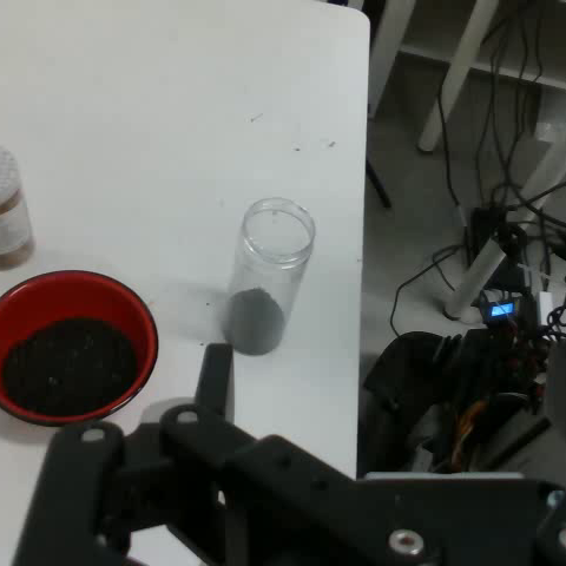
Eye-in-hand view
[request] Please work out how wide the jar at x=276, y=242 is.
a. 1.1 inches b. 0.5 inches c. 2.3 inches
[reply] c.
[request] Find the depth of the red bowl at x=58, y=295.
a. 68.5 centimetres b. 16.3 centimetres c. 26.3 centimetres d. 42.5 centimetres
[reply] a.
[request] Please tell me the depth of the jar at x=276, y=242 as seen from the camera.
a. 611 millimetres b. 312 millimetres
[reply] a.
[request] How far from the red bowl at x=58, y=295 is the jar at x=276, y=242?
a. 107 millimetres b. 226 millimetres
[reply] b.
